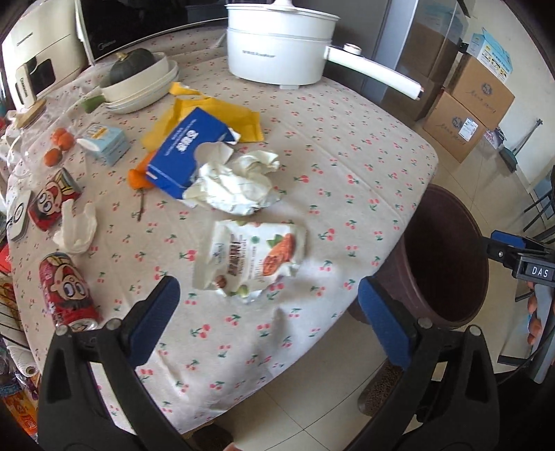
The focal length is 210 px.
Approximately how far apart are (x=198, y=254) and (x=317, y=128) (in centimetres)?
25.1

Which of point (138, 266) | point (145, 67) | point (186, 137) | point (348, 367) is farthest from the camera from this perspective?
point (348, 367)

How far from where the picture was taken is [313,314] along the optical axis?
0.580ft

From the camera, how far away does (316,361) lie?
40.8 cm

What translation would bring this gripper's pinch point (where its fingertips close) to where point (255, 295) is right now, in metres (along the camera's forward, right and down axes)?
(0.048, -0.011, 0.033)

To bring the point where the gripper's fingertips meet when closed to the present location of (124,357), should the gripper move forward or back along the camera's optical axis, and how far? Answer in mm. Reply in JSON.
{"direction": "back", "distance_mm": 84}

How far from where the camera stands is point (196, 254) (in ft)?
0.658

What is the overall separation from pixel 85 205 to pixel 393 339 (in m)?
0.314

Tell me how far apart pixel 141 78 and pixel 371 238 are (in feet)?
1.414

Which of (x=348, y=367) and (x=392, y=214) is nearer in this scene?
(x=392, y=214)

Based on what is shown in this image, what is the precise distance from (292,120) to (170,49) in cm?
37.8

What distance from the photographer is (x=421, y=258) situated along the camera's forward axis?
1.402ft

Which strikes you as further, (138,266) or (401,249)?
(401,249)

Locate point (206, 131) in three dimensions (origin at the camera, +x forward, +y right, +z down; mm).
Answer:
(218, -69, -97)

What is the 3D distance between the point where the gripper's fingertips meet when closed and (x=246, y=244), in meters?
0.075

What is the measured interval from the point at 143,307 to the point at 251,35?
41.6cm

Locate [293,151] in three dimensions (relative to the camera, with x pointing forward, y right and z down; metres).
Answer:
(0.269, 0.033, -0.088)

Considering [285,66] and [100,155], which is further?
[285,66]

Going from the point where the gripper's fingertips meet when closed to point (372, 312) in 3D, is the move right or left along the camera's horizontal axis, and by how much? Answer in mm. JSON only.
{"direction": "right", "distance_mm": 49}

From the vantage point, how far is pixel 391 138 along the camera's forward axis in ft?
1.037

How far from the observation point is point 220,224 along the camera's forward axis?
0.205 m

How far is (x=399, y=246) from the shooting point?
0.244 m

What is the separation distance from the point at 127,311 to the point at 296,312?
0.164 metres

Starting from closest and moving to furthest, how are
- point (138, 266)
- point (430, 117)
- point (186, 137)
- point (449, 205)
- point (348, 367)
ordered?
1. point (138, 266)
2. point (186, 137)
3. point (449, 205)
4. point (348, 367)
5. point (430, 117)

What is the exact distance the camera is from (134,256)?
0.629 ft

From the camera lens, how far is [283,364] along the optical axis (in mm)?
193

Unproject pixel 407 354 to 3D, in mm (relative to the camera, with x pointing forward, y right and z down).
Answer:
(54, 51, 50)
